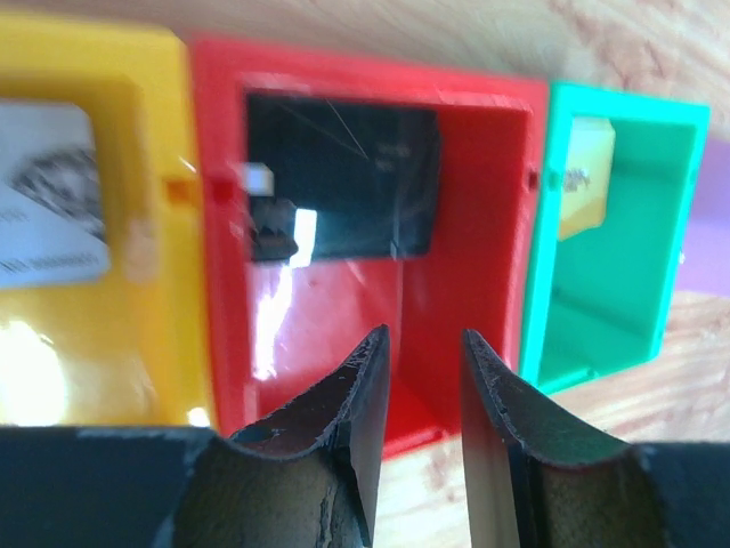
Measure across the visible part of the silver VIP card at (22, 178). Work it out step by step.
Actual span ≈ 5.7 cm
Edges: (22, 102), (22, 285)
Apparent span = 285 − 102 = 183 px
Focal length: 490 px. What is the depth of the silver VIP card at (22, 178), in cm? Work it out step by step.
Depth = focal length × actual span ÷ apparent span = 490 × 5.7 ÷ 183 = 15.3 cm
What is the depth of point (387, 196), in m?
0.198
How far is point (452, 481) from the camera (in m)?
0.335
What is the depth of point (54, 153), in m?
0.151
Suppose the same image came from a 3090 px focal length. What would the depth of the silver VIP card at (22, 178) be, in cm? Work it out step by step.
Depth = focal length × actual span ÷ apparent span = 3090 × 5.7 ÷ 183 = 96.2 cm
